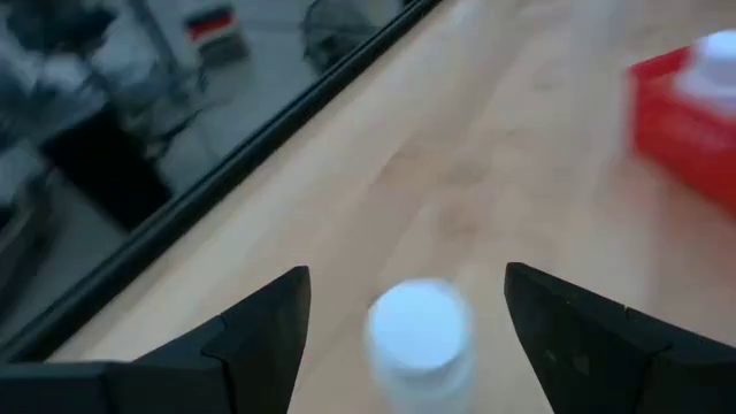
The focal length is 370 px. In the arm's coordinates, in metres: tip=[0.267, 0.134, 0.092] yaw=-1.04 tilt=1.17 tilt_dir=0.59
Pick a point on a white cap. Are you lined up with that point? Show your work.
White cap: pixel (420, 326)
Where the gripper would land, going straight down: (414, 333)
Error right in the image ≈ 0.002 m
Error up in the image ≈ 0.003 m
Image right, in the arm's axes = (cos(yaw), sin(yaw)) = (cos(-1.04), sin(-1.04)) = (0.506, -0.862)
Image up, in the arm's axes = (-sin(yaw), cos(yaw)) = (0.862, 0.506)
Move = error right × image right + error up × image up = 0.002 × (0.506, -0.862) + 0.003 × (0.862, 0.506) = (0.004, 0.000) m
New position = tip + move = (0.267, 0.134) + (0.004, 0.000) = (0.271, 0.134) m
Length of the move = √(0.004² + 0.000²) = 0.004 m
Lined up (within 0.02 m)? 0.004 < 0.02, so yes
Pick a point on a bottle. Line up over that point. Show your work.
Bottle: pixel (420, 349)
Where the gripper would land, going straight down: (414, 333)
Error right in the image ≈ 0.001 m
Error up in the image ≈ -0.005 m
Image right, in the arm's axes = (cos(yaw), sin(yaw)) = (cos(-1.04), sin(-1.04)) = (0.506, -0.862)
Image up, in the arm's axes = (-sin(yaw), cos(yaw)) = (0.862, 0.506)
Move = error right × image right + error up × image up = 0.001 × (0.506, -0.862) + (-0.005) × (0.862, 0.506) = (-0.004, -0.003) m
New position = tip + move = (0.267, 0.134) + (-0.004, -0.003) = (0.263, 0.131) m
Length of the move = √((-0.004)² + (-0.003)²) = 0.005 m
Lined up before moving (within 0.02 m)? 0.005 < 0.02, so yes
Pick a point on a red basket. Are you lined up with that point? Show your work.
Red basket: pixel (683, 136)
Where the gripper would land, going straight down: (414, 333)
Error right in the image ≈ 0.170 m
Error up in the image ≈ 0.126 m
Image right, in the arm's axes = (cos(yaw), sin(yaw)) = (cos(-1.04), sin(-1.04)) = (0.506, -0.862)
Image up, in the arm's axes = (-sin(yaw), cos(yaw)) = (0.862, 0.506)
Move = error right × image right + error up × image up = 0.170 × (0.506, -0.862) + 0.126 × (0.862, 0.506) = (0.195, -0.083) m
New position = tip + move = (0.267, 0.134) + (0.195, -0.083) = (0.462, 0.051) m
Length of the move = √(0.195² + (-0.083)²) = 0.212 m
Lined up (within 0.02 m)? 0.212 ≥ 0.02, so no
